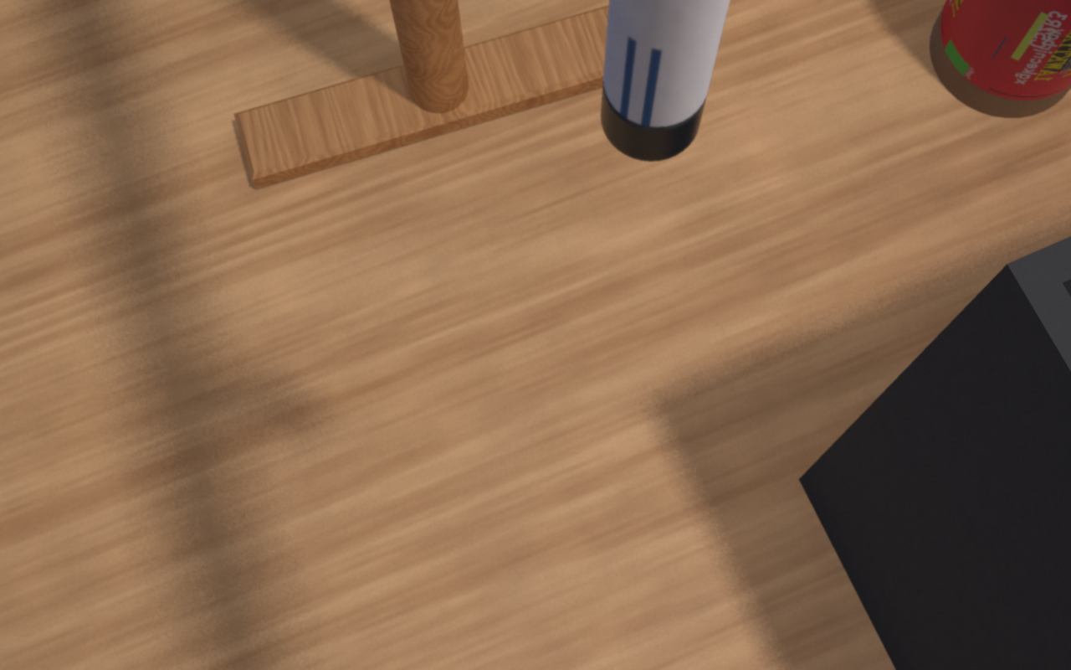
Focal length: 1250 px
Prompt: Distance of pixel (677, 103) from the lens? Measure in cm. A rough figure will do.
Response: It's roughly 13 cm from the lens.

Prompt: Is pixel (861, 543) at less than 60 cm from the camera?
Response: yes

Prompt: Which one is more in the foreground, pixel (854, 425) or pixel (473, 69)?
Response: Pretty sure it's pixel (854, 425).

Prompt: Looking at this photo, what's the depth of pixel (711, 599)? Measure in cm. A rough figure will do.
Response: Around 44 cm.

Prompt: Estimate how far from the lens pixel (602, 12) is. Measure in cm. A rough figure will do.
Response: It's 50 cm away.

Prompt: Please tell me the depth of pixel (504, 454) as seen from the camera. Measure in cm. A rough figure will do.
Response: It's 46 cm away.

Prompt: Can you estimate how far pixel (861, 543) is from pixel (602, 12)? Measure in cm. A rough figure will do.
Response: It's about 23 cm.

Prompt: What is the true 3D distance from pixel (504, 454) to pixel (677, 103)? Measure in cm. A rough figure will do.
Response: It comes to 34 cm.

